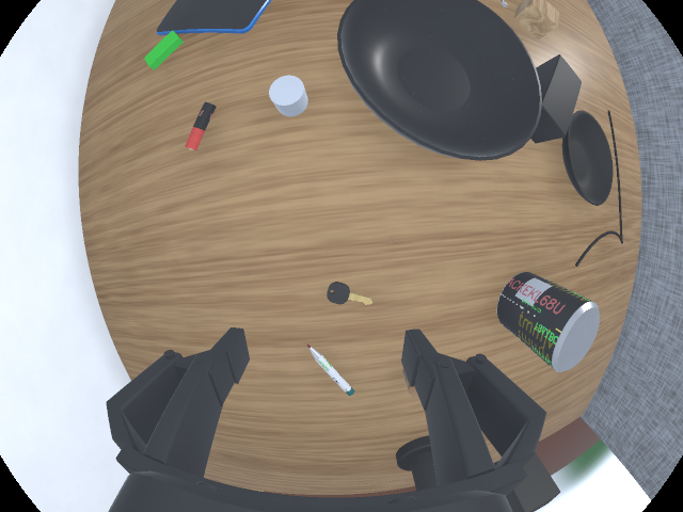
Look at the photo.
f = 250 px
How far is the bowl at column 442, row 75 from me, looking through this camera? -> roughly 18.9 centimeters
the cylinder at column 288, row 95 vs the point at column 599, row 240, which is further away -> the point at column 599, row 240
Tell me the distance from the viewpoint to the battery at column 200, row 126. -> roughly 19.0 centimeters
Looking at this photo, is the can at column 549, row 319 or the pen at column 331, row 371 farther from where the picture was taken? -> the pen
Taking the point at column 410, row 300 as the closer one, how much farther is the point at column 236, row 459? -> roughly 6.9 centimeters
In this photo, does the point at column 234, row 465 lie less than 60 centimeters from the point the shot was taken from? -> yep
